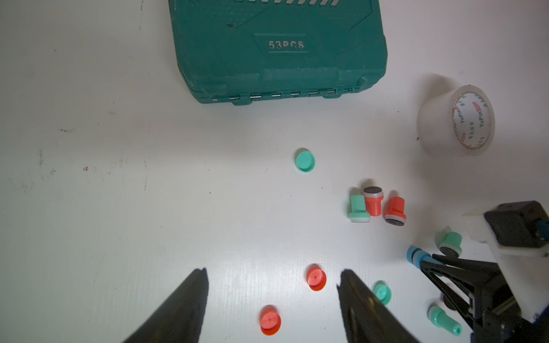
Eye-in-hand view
How far off are the gripper fingertips from the spot at (416,257)? Roughly is fine. Tell me briefly.
Answer: The fingertips are 293 millimetres from the spot at (416,257).
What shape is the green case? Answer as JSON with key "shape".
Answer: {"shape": "rectangular"}
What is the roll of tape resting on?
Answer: a white surface
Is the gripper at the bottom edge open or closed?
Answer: The gripper at the bottom edge is open.
